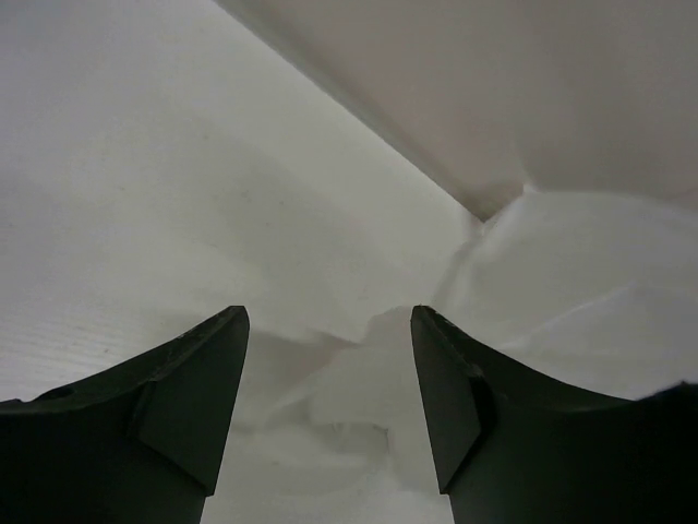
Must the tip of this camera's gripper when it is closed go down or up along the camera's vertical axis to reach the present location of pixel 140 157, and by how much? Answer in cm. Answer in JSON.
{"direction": "up", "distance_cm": 10.0}

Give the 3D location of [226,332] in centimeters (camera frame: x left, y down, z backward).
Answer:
(3.3, 1.9, -12.4)

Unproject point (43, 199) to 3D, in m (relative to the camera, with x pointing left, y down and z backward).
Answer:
(0.184, -0.042, -0.260)

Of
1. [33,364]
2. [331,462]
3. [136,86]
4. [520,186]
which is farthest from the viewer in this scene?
[520,186]

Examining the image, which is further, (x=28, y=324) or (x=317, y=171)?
(x=317, y=171)

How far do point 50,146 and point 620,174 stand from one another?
82.4cm

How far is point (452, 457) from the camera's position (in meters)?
0.098

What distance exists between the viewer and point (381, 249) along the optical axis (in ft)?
1.728

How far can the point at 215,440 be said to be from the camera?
115 mm

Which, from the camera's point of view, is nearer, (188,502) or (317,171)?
(188,502)

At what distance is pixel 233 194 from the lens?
375mm

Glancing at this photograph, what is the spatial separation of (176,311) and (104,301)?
1.91 inches

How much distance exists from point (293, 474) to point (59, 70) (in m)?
0.341

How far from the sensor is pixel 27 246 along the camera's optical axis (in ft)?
0.807

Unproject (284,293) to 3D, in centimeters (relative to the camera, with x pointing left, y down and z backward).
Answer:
(5.1, 2.3, -38.4)

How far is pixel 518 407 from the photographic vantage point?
60 millimetres

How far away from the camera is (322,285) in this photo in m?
0.425

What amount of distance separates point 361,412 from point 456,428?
13.26 inches

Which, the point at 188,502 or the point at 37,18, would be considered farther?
the point at 37,18

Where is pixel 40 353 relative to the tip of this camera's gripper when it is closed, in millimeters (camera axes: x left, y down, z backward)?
(163, 31, -86)

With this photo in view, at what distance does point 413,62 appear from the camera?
1.774ft

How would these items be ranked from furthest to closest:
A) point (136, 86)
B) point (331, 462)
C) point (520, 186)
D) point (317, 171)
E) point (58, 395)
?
point (520, 186) > point (317, 171) > point (331, 462) > point (136, 86) > point (58, 395)

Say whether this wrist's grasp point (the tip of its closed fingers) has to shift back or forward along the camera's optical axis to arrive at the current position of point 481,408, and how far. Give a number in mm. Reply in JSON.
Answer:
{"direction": "back", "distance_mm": 74}

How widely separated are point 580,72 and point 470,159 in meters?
0.200

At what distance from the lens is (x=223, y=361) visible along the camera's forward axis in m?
0.122

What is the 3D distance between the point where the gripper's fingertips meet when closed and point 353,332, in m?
0.296

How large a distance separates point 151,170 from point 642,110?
664 millimetres
